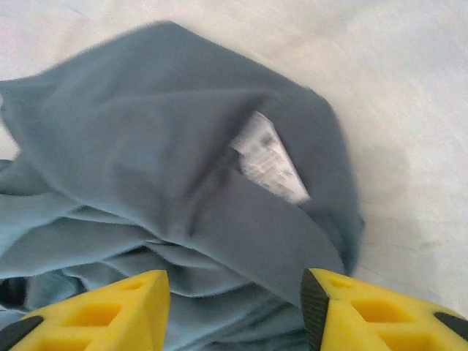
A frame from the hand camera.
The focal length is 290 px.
Input: Please say if the t-shirt at (131, 146) is on the left or right of the tool.
Output: Should be left.
Input: How far is it, along the gripper's heading, from the fingertips to the t-shirt at (131, 146) (cm)?
Output: That'd be 10.2 centimeters.
